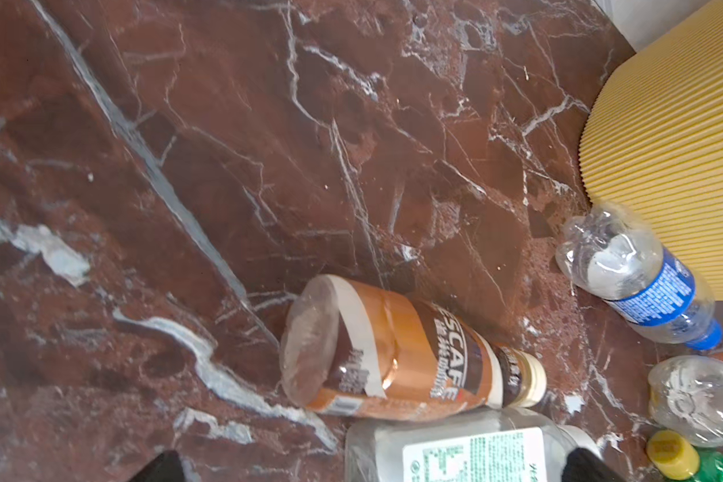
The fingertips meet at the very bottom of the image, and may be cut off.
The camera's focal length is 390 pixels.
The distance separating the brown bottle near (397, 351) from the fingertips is 3.0 inches.
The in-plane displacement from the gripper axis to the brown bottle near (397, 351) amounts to 0.5 inches right and 0.9 inches down.
